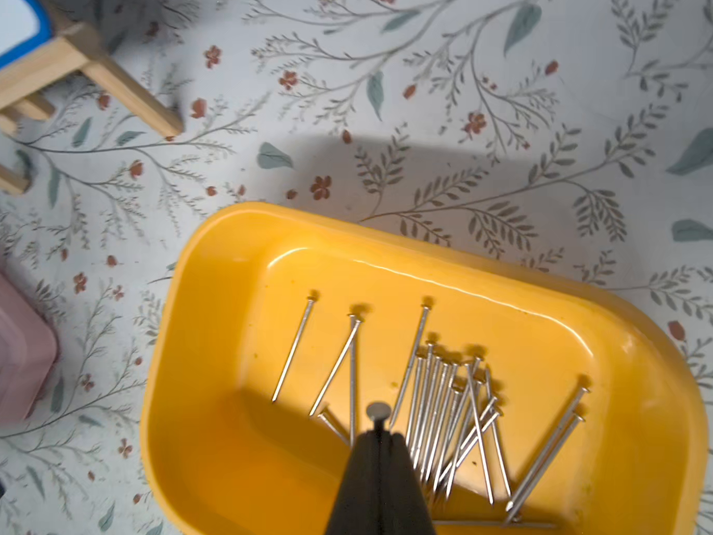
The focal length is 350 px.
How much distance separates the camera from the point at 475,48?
0.215 meters

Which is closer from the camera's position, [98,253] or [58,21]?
[58,21]

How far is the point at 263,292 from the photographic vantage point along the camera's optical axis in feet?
0.841

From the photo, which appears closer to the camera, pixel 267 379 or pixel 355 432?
pixel 355 432

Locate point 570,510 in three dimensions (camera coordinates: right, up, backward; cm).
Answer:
(11.6, -12.2, -18.5)

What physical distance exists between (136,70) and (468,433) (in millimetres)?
381

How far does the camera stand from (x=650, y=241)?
17.8 cm

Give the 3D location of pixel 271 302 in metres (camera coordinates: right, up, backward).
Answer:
(-0.059, -0.022, -0.256)

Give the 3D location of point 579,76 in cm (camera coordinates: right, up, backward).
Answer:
(13.3, 10.6, -19.3)

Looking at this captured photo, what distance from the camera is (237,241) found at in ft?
0.720

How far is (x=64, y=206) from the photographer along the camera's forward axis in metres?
0.344

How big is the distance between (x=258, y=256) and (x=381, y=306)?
89 millimetres

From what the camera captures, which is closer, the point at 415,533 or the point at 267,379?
the point at 415,533

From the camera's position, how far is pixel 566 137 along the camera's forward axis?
0.194 meters

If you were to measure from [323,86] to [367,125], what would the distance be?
4.6 centimetres

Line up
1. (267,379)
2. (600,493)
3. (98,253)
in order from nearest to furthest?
1. (600,493)
2. (267,379)
3. (98,253)

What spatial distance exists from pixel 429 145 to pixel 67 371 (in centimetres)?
35.6

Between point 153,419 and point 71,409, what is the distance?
18.0 centimetres

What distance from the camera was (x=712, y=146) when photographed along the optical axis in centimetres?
16.9

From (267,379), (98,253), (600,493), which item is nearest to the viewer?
(600,493)

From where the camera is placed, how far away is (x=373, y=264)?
0.753 ft

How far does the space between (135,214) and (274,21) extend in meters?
0.188

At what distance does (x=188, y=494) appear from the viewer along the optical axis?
0.687 ft
